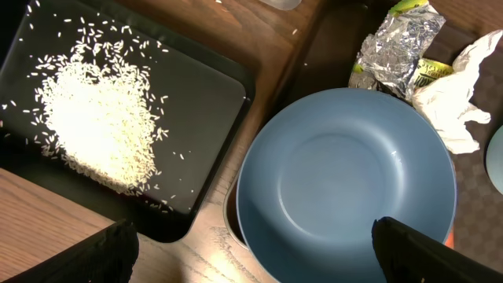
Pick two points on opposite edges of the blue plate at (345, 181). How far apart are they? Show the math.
Real span ≈ 19.8 cm
Opposite edges: (237, 185), (456, 185)
Span in pixels = 456 − 237 = 219 px
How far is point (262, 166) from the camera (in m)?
0.257
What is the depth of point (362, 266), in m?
0.266
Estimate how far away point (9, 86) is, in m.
0.272
